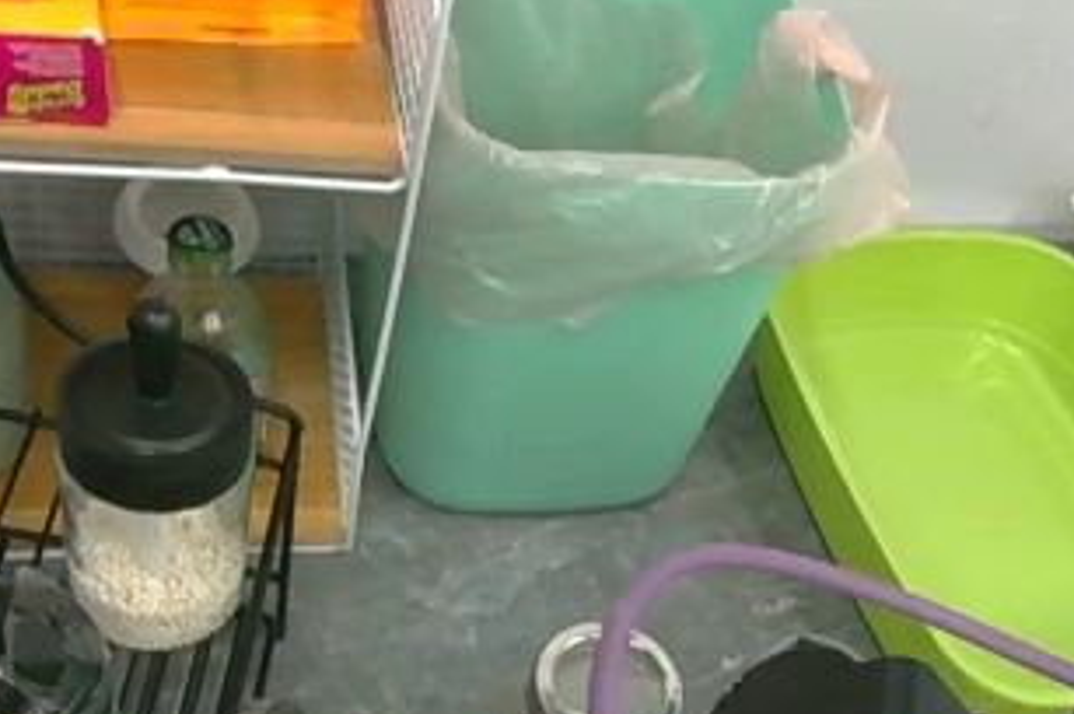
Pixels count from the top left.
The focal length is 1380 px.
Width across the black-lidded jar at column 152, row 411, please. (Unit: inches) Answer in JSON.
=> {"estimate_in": 2.3}
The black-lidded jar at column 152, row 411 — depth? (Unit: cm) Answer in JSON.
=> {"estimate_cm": 44.1}
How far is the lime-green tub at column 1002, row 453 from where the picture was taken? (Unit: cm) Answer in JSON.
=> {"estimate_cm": 93.2}
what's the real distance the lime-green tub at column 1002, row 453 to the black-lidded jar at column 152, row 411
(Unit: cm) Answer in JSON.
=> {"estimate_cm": 62.0}
